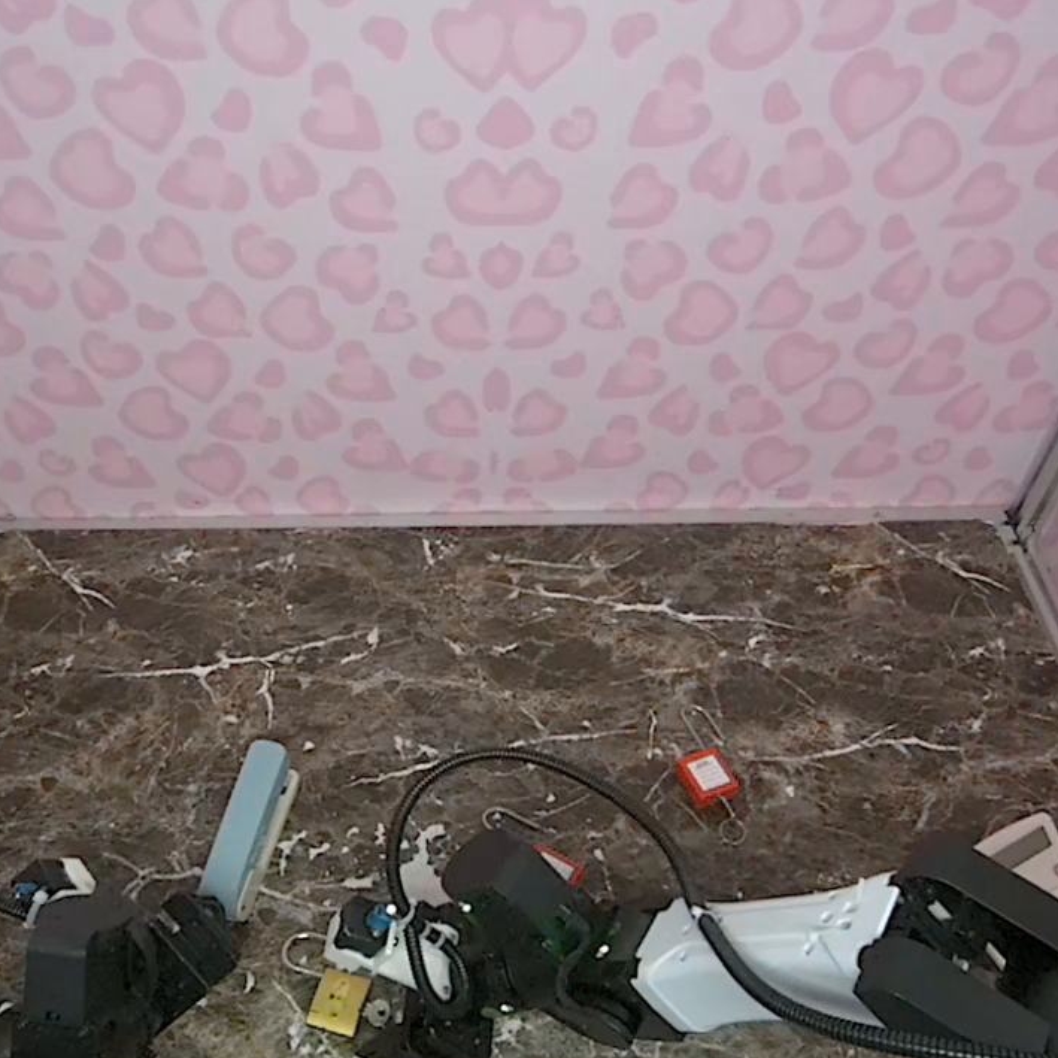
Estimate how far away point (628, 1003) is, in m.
0.67
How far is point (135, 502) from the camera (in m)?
1.25
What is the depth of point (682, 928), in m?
0.65
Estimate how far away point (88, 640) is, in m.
1.13
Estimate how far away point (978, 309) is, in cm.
106.9
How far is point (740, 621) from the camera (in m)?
1.14
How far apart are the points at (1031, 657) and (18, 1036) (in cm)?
97.2
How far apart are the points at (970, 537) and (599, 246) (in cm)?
53.3
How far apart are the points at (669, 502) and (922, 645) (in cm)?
30.7
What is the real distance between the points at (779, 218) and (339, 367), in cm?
43.5
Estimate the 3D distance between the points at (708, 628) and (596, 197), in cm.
43.4
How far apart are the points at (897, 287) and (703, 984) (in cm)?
73.0
